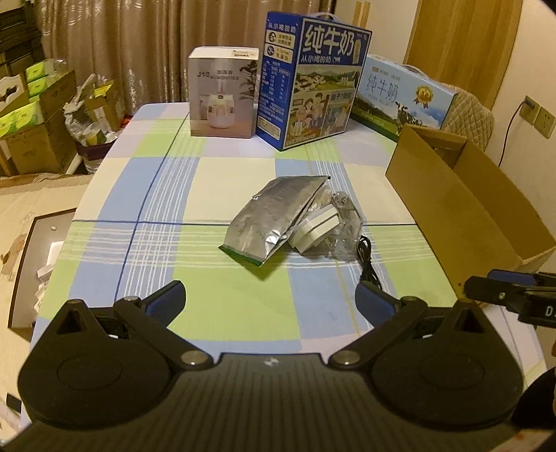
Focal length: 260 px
Comparing the spot at pixel column 375, row 232 and the spot at pixel column 128, row 123, the more distant object is the spot at pixel column 128, row 123.
Of the spot at pixel column 306, row 242 and the spot at pixel column 290, row 98, the one in front from the camera's view is the spot at pixel column 306, row 242.
The vector from the spot at pixel column 128, row 123 to the spot at pixel column 290, row 98 has a length of 16.3 inches.
Relative to the camera, the spot at pixel column 274, row 18 sits at a depth of 14.4 inches.
In this photo, of the spot at pixel column 183, row 164 and the spot at pixel column 383, row 38, the more distant one is the spot at pixel column 383, row 38.
